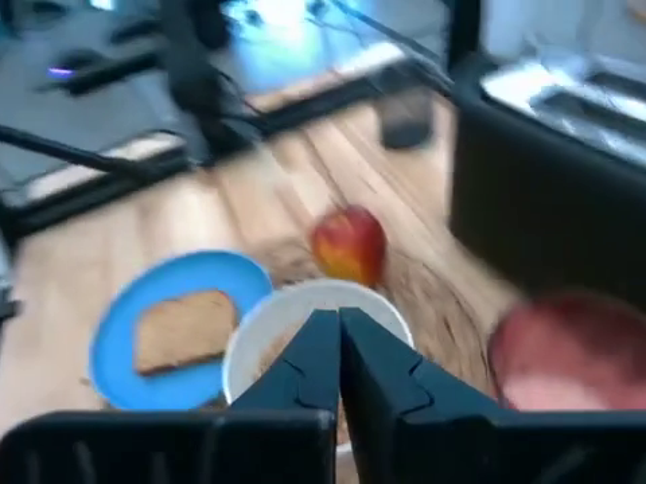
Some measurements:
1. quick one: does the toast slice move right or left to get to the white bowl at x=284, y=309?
right
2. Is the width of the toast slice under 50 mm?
no
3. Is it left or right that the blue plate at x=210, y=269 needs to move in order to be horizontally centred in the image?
right
